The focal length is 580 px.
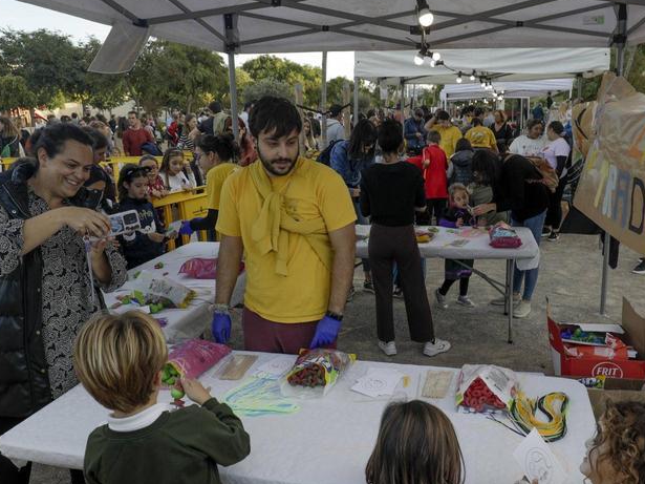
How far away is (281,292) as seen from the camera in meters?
2.89

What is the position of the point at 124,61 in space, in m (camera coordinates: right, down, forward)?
(-1.56, -1.43, 4.92)

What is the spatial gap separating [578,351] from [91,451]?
307 cm

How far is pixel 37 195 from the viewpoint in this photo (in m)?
2.58

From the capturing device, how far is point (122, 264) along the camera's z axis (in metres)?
2.88

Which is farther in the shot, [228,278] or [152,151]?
[152,151]

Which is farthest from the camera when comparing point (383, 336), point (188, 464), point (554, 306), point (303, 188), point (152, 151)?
point (152, 151)

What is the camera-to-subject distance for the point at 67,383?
8.80 feet

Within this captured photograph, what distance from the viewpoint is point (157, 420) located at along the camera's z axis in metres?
1.69

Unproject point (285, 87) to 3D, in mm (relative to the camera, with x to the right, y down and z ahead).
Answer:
(-2426, -10856, 42285)

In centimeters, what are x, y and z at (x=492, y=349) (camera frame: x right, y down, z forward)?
(154, 97, 508)

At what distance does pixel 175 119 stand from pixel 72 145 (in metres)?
20.9

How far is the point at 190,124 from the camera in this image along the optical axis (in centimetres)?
2185

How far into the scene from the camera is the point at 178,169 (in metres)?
7.25

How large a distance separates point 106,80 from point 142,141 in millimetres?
22257

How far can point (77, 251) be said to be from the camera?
2691mm

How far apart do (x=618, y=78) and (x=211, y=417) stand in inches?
156

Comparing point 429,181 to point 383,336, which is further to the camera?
point 429,181

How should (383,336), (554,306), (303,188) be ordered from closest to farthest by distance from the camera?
(303,188) → (383,336) → (554,306)

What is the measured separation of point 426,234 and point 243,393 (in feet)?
10.7

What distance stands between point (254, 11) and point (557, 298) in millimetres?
4285

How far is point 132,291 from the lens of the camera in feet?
12.4

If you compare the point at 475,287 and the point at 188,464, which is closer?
the point at 188,464
